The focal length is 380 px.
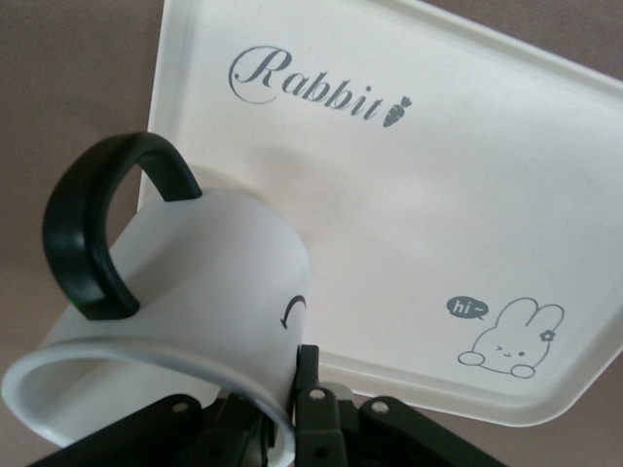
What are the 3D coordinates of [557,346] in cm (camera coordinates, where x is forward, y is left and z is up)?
(25.1, -16.3, -7.3)

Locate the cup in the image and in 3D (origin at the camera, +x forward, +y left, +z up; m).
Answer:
(186,311), at (0.116, 0.040, -0.023)

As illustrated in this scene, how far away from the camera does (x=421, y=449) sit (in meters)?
0.093

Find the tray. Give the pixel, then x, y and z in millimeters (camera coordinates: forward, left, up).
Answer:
[467,194], at (203, -83, 23)

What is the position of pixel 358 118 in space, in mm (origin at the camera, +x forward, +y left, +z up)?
(185, -22, 59)

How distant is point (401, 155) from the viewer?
0.193 meters

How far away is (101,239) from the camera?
0.095m

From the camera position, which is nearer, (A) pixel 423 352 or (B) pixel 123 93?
(B) pixel 123 93

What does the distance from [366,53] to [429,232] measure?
0.100 meters

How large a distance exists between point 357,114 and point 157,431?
0.154 m

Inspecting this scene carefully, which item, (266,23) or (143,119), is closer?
(266,23)

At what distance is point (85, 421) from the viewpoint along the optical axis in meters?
0.146

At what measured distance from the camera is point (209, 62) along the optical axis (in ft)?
0.567

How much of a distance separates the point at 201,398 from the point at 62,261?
0.366 ft

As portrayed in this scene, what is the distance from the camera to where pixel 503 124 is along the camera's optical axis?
0.187 meters

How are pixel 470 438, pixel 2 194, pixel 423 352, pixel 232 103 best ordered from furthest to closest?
pixel 470 438 > pixel 423 352 > pixel 2 194 > pixel 232 103

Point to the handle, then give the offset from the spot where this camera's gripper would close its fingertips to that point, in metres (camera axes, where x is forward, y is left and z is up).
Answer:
(97, 233), offset (-0.070, 0.044, 0.063)

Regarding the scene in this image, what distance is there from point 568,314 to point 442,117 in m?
0.157

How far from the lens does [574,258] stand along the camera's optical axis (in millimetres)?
221

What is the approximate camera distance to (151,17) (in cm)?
16.8
